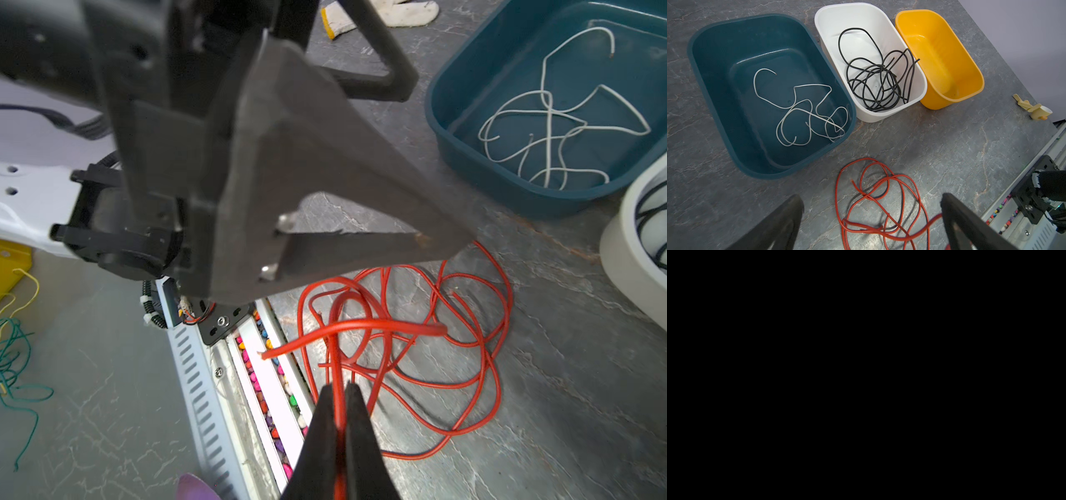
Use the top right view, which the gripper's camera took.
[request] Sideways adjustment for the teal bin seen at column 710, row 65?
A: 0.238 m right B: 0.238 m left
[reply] B: 0.238 m left
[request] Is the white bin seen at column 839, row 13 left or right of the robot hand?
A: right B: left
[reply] B: left
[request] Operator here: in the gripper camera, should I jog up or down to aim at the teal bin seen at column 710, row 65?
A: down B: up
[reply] B: up
